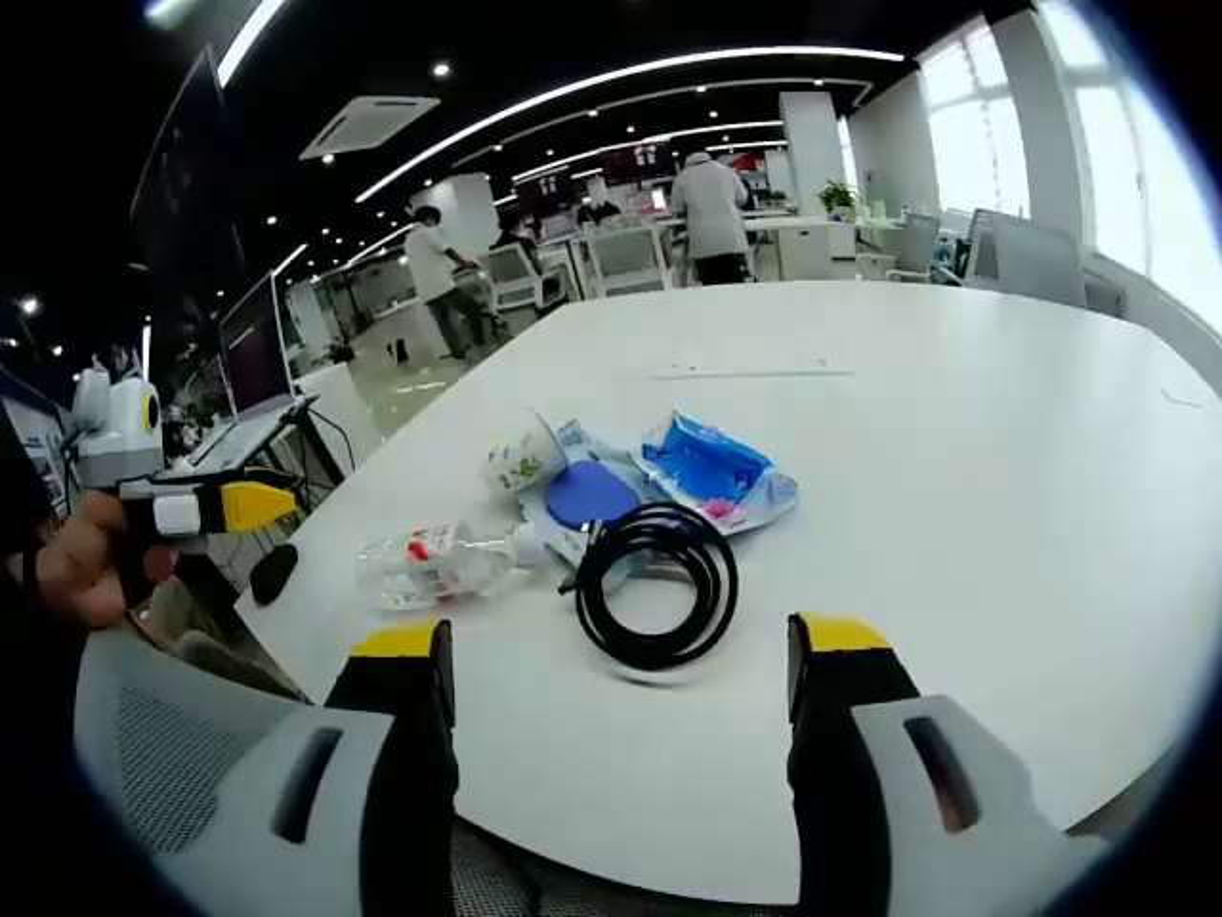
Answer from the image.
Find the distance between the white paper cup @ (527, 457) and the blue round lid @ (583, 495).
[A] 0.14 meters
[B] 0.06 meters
[B]
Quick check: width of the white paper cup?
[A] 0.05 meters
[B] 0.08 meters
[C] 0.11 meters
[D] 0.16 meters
[A]
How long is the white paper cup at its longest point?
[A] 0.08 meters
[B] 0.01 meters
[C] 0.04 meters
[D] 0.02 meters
[A]
